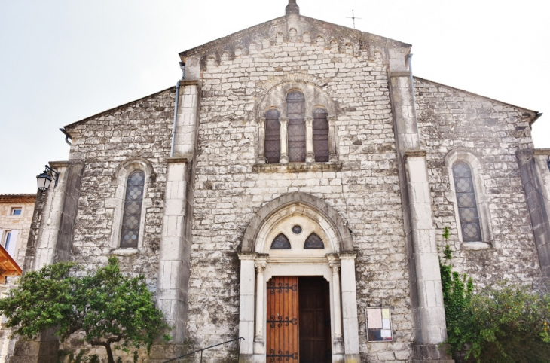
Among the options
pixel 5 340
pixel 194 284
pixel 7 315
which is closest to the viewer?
pixel 7 315

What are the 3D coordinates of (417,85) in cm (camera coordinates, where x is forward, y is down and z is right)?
(1215, -259, 383)

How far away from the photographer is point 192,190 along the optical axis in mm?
11109

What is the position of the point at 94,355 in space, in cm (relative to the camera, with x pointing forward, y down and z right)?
(1014, 392, -406)

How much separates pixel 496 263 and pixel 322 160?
15.6 feet

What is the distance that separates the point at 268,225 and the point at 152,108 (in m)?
4.74

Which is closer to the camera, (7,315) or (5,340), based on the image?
(7,315)

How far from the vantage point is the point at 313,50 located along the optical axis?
12.3 metres

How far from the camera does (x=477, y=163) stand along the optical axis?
11.5 metres

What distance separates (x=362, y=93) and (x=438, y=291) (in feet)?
17.3

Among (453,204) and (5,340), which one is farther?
(5,340)

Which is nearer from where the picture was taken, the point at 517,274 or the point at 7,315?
the point at 7,315

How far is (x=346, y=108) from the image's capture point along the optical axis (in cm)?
1169

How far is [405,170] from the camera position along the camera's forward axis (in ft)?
34.8

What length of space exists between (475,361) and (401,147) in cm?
499

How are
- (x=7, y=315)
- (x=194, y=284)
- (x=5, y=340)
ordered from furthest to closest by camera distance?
(x=5, y=340) > (x=194, y=284) > (x=7, y=315)

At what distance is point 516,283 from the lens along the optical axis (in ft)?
34.0

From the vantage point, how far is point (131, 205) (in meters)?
11.7

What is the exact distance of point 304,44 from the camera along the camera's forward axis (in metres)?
12.4

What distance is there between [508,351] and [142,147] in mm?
9706

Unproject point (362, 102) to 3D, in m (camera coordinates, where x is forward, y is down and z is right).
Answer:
(11.72, -2.05, 2.28)

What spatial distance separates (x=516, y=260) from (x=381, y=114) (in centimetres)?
471

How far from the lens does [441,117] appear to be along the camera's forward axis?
11.9 m
